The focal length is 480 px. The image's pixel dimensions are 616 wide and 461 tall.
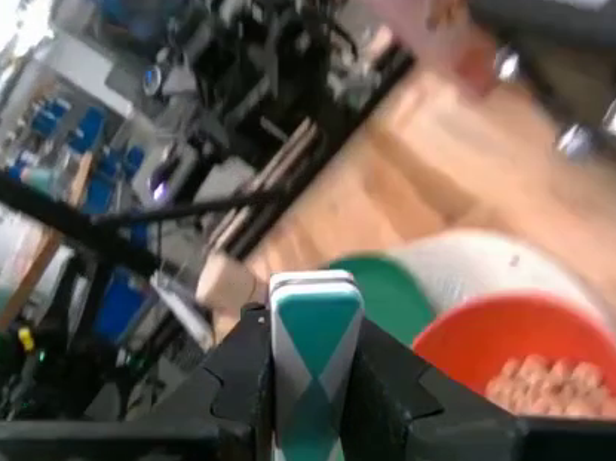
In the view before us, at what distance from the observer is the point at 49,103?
453.1 centimetres

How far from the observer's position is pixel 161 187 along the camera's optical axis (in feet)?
3.91

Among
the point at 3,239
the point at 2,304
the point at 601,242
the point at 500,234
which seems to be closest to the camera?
the point at 601,242

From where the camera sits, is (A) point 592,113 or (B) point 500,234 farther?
(B) point 500,234

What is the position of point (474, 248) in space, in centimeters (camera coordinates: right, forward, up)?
(14.5, 44.8, -1.6)

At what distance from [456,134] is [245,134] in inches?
9.28

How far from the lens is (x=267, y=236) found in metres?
0.79

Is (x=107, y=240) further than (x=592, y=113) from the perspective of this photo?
Yes

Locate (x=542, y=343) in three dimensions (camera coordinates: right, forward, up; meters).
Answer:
(0.144, 0.315, -0.071)

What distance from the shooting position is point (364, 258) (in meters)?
0.49

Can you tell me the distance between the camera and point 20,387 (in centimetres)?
70.2

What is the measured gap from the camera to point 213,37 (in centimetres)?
54.2

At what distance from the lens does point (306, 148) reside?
2.620 feet

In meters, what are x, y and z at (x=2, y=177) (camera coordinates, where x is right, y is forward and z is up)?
(-0.458, 0.668, 0.081)

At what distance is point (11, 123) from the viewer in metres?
4.43

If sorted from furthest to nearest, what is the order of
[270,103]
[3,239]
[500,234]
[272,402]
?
1. [3,239]
2. [270,103]
3. [500,234]
4. [272,402]

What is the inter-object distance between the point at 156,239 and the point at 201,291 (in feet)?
0.67

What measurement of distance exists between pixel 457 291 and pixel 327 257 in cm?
21.7

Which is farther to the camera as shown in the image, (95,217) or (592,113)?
(95,217)

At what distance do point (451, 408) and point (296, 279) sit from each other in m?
0.04

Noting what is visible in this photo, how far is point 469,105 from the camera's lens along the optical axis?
564 mm

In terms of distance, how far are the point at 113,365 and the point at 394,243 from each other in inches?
24.61

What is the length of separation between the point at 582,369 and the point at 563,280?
0.09m
